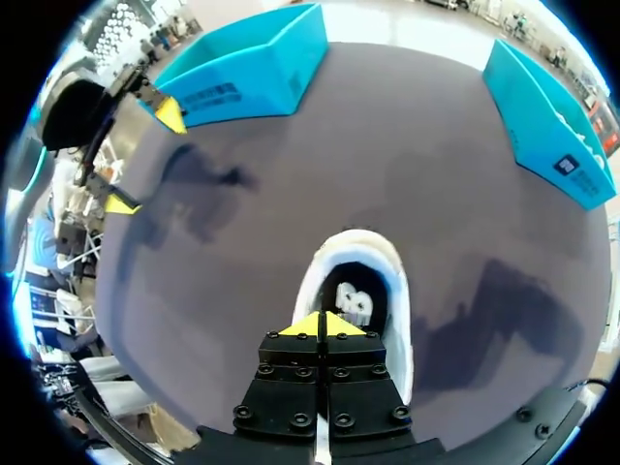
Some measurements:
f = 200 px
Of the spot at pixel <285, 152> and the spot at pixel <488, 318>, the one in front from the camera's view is the spot at pixel <488, 318>.
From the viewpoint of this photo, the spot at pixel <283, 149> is 28.2 centimeters away.
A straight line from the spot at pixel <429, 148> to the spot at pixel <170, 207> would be 44.7 centimeters long.
